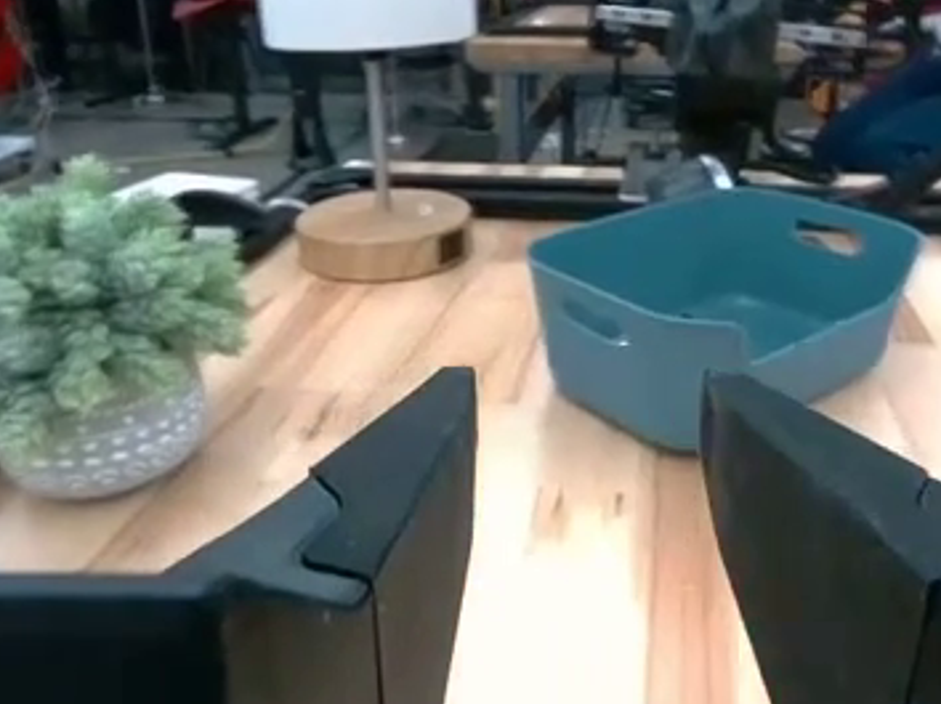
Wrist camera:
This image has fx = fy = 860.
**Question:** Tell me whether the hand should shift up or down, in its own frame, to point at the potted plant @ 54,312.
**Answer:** down

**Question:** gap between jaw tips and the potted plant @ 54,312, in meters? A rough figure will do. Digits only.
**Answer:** 0.29

